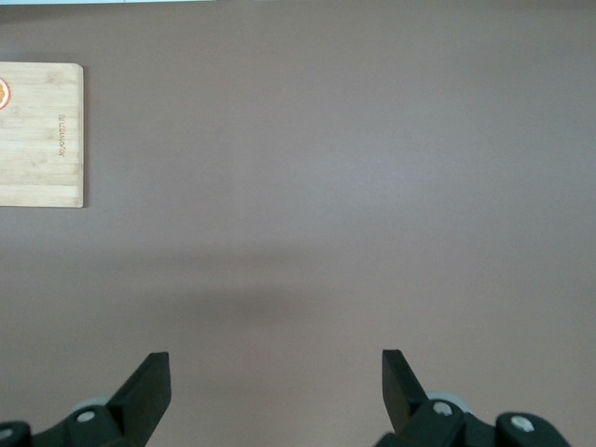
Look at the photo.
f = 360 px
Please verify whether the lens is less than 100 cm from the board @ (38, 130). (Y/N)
Y.
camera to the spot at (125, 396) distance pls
11.4 cm.
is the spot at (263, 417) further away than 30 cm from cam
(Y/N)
Y.
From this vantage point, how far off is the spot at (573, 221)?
59.2 cm.
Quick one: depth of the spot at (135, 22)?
60.1 cm.
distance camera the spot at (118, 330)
62.6 cm.
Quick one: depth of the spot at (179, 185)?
61.1 cm.
